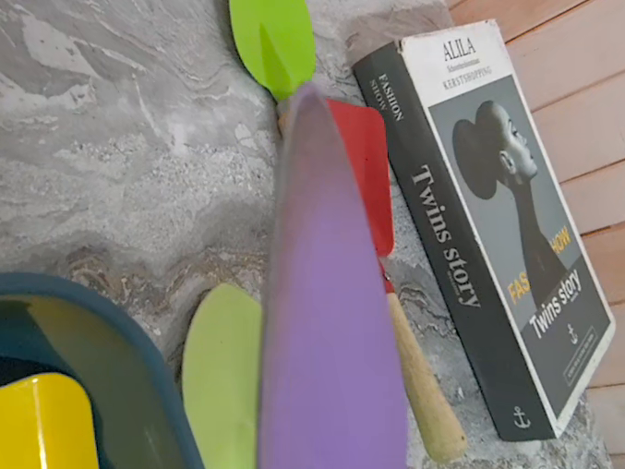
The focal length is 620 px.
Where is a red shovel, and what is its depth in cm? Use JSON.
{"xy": [360, 120], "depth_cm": 39.7}
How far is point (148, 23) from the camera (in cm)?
31.5
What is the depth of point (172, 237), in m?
0.290
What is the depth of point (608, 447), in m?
0.612
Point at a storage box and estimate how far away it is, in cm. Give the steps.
Pixel: (440, 82)
Edge pixels: (420, 35), (571, 415)
Size in pixels = sqrt((571 - 420)^2 + (415 - 35)^2) = 409 px
Actual size: about 26.8 cm
Depth = focal length * actual size / size in pixels = 620 * 26.8 / 409 = 40.6 cm
